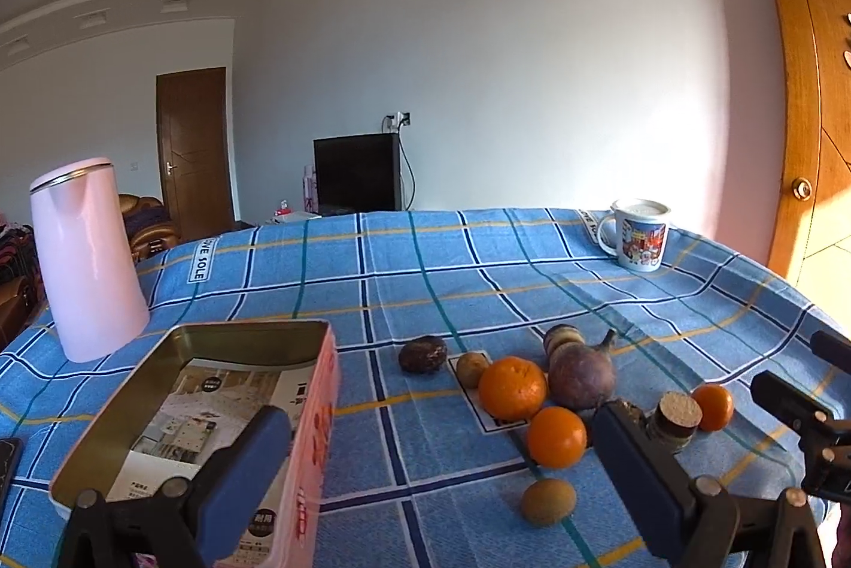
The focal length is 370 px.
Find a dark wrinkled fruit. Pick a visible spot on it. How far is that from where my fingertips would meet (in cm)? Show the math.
Where the fingertips would meet: pixel (439, 399), depth ≈ 13.1 cm
Dark wrinkled fruit: pixel (422, 355), depth ≈ 27.5 cm
Forward = object depth - fingertip depth = 27.5 - 13.1 = 14.4 cm
Right of the fingertips ≈ -1.3 cm
Down from the fingertips ≈ 0.4 cm
Straight-line distance = √(forward² + right² + down²) = √(14.4² + (-1.3)² + 0.4²) = 14.5 cm
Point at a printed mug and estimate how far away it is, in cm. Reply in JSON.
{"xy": [638, 238], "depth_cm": 48.2}
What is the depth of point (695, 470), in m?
0.176
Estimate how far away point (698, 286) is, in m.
0.432
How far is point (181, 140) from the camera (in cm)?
306.8
